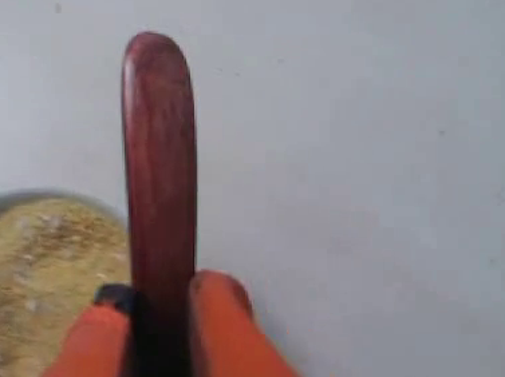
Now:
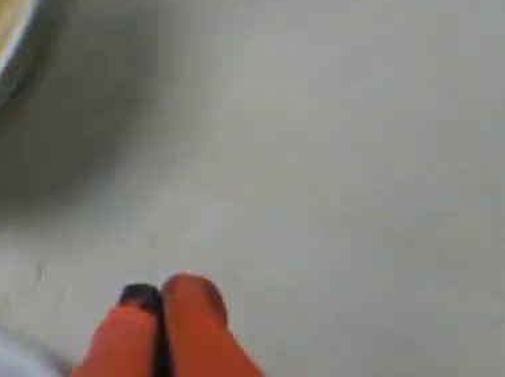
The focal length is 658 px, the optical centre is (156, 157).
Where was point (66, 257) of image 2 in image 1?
out of view
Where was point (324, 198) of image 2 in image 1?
out of view
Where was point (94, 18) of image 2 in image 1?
hidden
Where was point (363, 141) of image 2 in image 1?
out of view
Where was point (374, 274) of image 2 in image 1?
out of view
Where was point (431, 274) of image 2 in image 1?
out of view
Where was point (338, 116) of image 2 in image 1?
out of view
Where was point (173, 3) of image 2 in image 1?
out of view
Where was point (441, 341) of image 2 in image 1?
out of view
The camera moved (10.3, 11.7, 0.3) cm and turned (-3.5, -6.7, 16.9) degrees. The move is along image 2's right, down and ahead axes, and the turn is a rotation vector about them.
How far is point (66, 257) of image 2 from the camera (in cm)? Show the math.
In image 1: out of view, so can't triangulate
Estimated depth ≈ 25.9 cm
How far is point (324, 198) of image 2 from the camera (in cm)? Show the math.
In image 1: out of view, so can't triangulate
Estimated depth ≈ 23.6 cm
